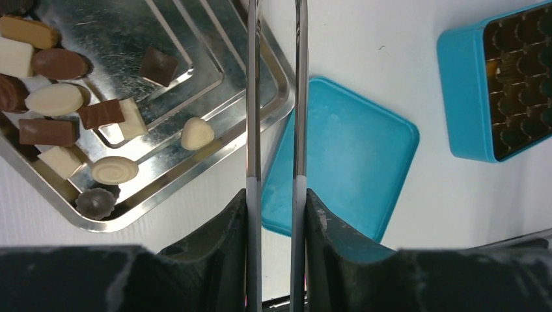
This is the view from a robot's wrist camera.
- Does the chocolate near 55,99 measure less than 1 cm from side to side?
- nope
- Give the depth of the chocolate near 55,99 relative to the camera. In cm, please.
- about 22.6 cm
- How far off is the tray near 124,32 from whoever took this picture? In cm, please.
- about 25.1 cm
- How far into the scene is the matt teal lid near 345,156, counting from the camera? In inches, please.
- about 13.7 in
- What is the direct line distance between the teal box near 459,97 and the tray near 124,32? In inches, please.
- about 15.6 in
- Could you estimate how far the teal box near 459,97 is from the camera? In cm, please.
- about 36.8 cm
